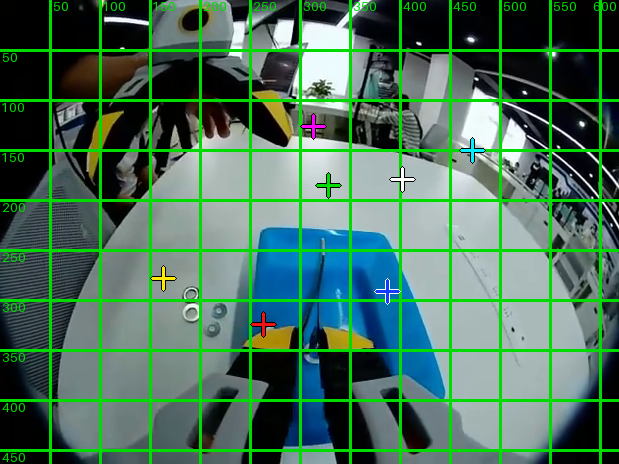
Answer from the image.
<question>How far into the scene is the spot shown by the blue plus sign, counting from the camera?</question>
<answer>174 millimetres.</answer>
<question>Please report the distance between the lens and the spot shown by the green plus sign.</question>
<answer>376 millimetres.</answer>
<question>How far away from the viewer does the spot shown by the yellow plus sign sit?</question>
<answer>176 millimetres.</answer>
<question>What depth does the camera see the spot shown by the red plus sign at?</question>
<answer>157 millimetres.</answer>
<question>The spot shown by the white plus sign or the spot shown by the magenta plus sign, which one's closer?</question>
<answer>The spot shown by the white plus sign.</answer>
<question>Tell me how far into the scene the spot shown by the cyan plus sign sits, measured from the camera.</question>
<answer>2216 millimetres.</answer>
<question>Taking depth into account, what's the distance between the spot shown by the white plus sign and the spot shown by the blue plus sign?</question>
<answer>397 millimetres.</answer>
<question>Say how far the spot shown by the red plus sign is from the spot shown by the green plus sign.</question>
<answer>286 millimetres.</answer>
